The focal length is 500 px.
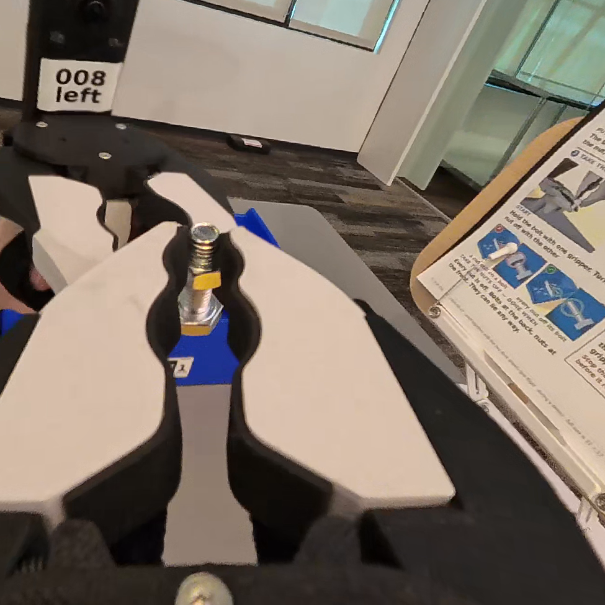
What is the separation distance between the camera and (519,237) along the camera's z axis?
0.50 metres

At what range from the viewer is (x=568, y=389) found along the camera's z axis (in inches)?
17.47

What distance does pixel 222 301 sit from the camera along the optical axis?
0.438 ft

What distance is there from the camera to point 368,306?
0.72 meters

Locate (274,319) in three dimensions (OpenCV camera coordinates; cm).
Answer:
(-0.6, 0.2, 9.6)

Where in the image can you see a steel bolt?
(201, 258)

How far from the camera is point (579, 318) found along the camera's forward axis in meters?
0.46

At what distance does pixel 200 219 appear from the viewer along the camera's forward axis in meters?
0.20

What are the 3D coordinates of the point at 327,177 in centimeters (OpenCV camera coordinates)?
(13.0, -86.9, 335.7)

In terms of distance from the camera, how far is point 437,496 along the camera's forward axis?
0.235 feet

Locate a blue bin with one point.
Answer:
[250,223]

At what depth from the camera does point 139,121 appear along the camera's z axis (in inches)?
112.08
